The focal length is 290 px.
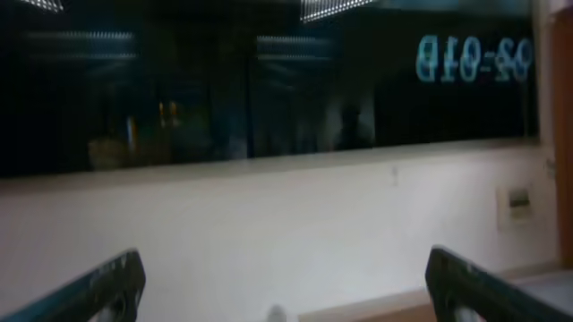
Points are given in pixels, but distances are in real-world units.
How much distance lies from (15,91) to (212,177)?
15.87 inches

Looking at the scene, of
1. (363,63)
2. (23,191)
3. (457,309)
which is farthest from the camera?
(363,63)

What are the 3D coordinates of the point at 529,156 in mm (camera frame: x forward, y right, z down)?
(855, 720, -16)

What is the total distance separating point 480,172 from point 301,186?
0.525 meters

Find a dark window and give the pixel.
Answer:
(269, 81)

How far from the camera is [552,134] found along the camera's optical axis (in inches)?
33.93

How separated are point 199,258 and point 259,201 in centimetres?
18.0

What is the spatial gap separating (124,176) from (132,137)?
0.273 ft

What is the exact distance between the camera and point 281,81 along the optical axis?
2.198 feet

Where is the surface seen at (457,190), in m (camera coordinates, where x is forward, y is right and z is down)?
(0.792, 0.467, 0.078)

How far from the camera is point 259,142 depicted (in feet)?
2.173

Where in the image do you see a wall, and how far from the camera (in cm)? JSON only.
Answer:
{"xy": [286, 224], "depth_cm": 68.1}

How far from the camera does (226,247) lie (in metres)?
0.648

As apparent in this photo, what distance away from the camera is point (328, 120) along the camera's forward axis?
69.9cm

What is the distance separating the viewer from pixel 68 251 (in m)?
0.573

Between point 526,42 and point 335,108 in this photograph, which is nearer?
point 335,108

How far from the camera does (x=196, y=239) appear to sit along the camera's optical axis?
63.3cm

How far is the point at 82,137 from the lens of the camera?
1.900 feet

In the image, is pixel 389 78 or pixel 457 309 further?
pixel 389 78
